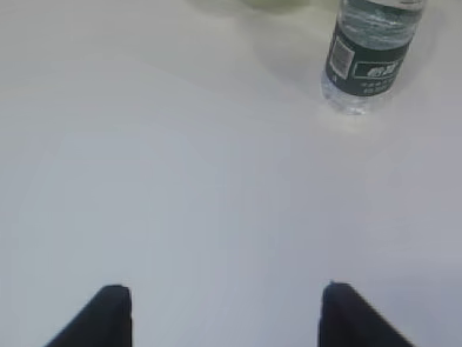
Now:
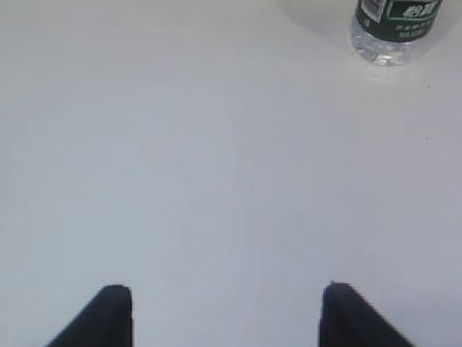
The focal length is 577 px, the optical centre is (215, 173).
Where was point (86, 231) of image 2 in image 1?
[79, 276]
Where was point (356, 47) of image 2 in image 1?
[327, 97]
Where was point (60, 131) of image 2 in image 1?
[54, 179]
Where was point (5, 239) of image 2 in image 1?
[5, 285]
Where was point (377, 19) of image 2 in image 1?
[344, 76]
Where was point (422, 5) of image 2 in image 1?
[384, 66]
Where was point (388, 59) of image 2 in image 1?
[354, 110]
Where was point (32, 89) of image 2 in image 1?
[27, 139]
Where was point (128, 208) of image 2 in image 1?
[118, 254]
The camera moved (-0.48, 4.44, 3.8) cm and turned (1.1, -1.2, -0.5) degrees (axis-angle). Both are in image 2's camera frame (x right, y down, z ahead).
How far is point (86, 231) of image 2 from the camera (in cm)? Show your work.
Match in image 1: (79, 276)
Lens distortion: small
With the camera's turn undone = (79, 276) rotated by (-1.1, 1.2, 0.5) degrees = (90, 286)
Disparity in y = 286 − 231 = 55 px
Pixels from centre = 286 − 173 = 113 px
Depth = (focal length × move down − pixels from centre × move ahead) ÷ disparity = (577 × 4.44 − 113 × 3.8) ÷ 55 = (2561.88 − 429.4) ÷ 55 = 2132.48 ÷ 55 = 38.8 cm
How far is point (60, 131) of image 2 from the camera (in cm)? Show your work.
Match in image 1: (54, 179)
Lens distortion: small
With the camera's turn undone = (54, 179) rotated by (-1.1, 1.2, 0.5) degrees = (67, 189)
Disparity in y = 189 − 131 = 58 px
Pixels from centre = 189 − 173 = 16 px
Depth = (focal length × move down − pixels from centre × move ahead) ÷ disparity = (577 × 4.44 − 16 × 3.8) ÷ 58 = (2561.88 − 60.8) ÷ 58 = 2501.08 ÷ 58 = 43.1 cm
